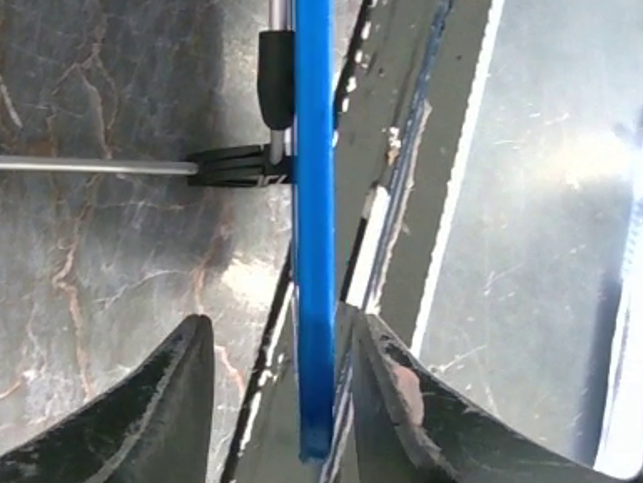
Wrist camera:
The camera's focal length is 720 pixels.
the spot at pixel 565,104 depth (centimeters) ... 60.9
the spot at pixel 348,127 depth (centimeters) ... 38.8
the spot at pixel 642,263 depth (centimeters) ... 77.7
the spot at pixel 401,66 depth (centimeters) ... 42.4
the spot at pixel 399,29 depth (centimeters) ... 42.0
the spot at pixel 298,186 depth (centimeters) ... 11.5
